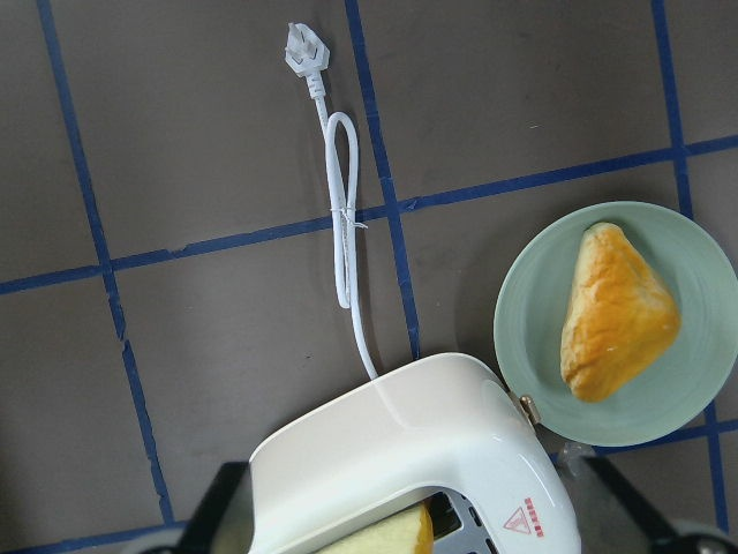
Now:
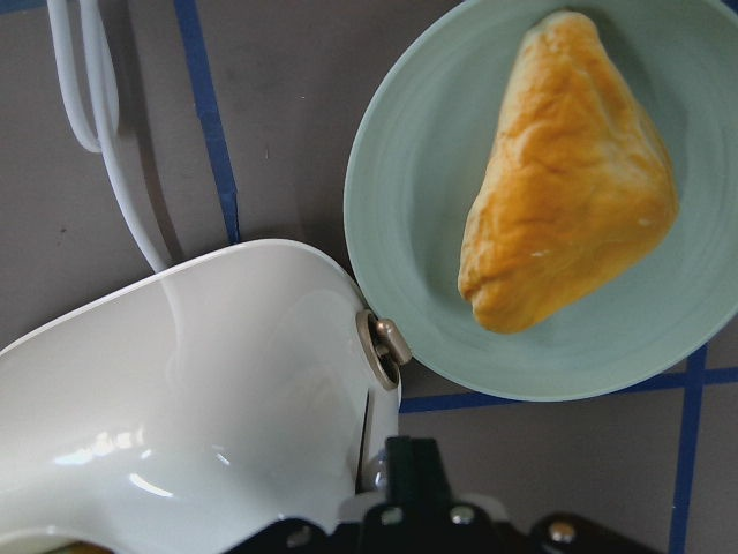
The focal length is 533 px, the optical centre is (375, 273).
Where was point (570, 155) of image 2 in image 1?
[621, 294]
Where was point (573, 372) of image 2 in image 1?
[636, 426]
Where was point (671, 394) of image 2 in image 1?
[699, 441]
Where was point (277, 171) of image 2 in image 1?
[443, 313]
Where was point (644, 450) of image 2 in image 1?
[689, 485]
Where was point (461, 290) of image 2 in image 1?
[564, 376]
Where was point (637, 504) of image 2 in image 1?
[692, 529]
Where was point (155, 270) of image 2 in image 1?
[372, 377]
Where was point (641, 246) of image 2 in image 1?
[666, 341]
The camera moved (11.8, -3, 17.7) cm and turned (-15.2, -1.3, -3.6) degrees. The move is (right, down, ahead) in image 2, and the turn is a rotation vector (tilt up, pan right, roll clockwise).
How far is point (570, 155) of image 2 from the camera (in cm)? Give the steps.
Same point in image 1: (621, 294)
Lens distortion: small
Without the rotation = (621, 294) rotated by (15.2, 1.3, 3.6) degrees = (644, 167)
Disparity in x = 644 - 570 = 74 px
Pixels from centre = 644 - 375 = 269 px
Depth = (focal length × move right - pixels from centre × move ahead) / disparity = (533 × 11.8 - 269 × 17.7) / 74 = (6289.4 - 4761.3) / 74 = 1528.1 / 74 = 20.6 cm
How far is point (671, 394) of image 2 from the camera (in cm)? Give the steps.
Same point in image 1: (699, 441)
Lens distortion: small
Without the rotation = (699, 441) rotated by (15.2, 1.3, 3.6) degrees = (692, 315)
Disparity in y = 315 - 394 = -79 px
Pixels from centre = 315 - 273 = 42 px
Depth = (focal length × move down - pixels from centre × move ahead) / disparity = (533 × (-3) - 42 × 17.7) / (-79) = (-1599 - 743.4) / (-79) = -2342.4 / (-79) = 29.7 cm
